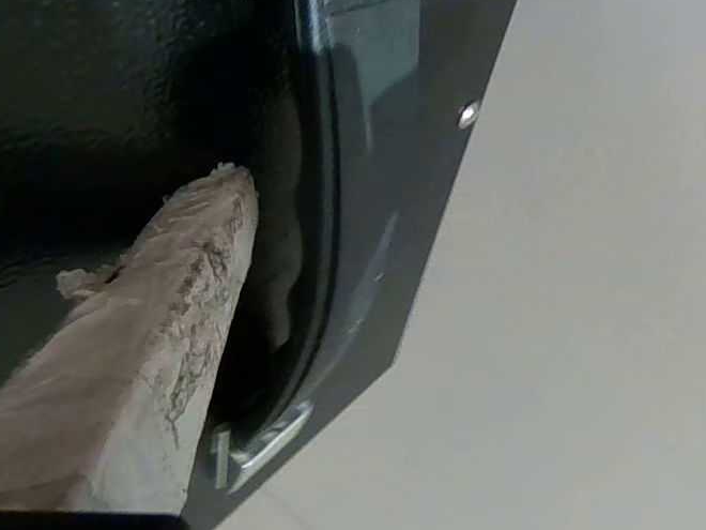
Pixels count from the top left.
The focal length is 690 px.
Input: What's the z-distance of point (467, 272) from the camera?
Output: Approx. 40.6 cm
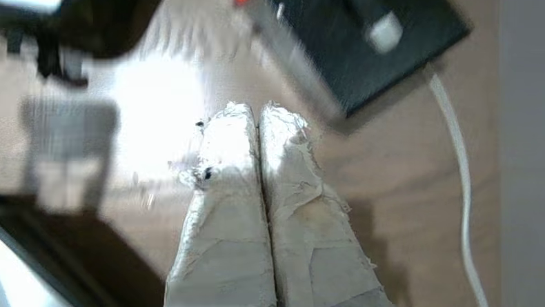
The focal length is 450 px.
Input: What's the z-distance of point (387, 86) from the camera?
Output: Approx. 50.1 cm
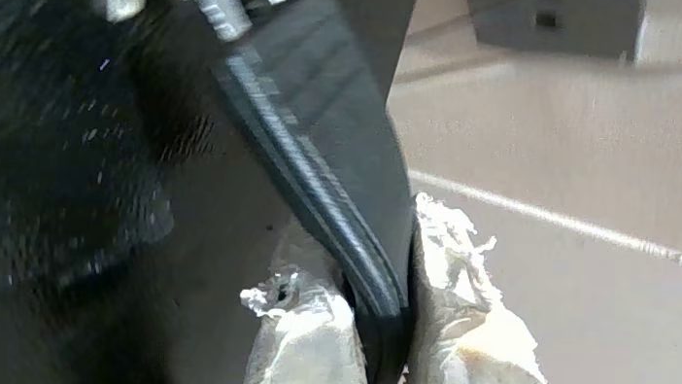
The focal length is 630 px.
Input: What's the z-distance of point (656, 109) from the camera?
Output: Approx. 30.7 cm
